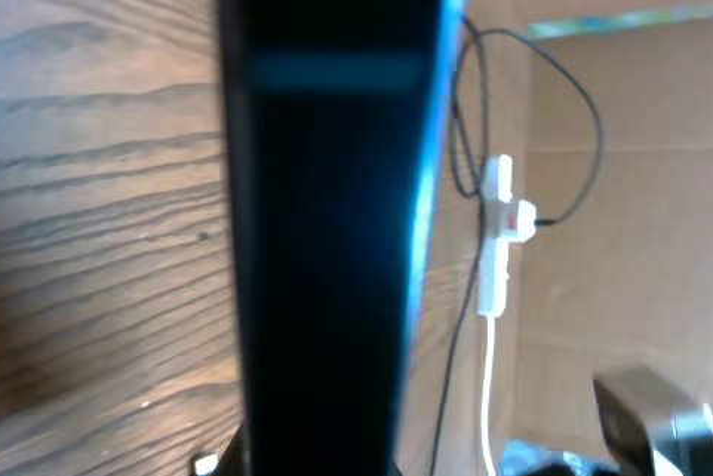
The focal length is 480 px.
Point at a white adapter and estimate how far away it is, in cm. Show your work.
Position in the image: (510, 212)
Edges: (486, 235), (532, 237)
Size in pixels = sqrt((532 - 486)^2 + (237 - 235)^2) = 46 px
Real size ≈ 5.5 cm
Distance = focal length * real size / size in pixels = 480 * 5.5 / 46 = 57.4 cm
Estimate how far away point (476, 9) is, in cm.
52.9
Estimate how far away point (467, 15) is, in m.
0.499
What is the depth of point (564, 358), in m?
0.942
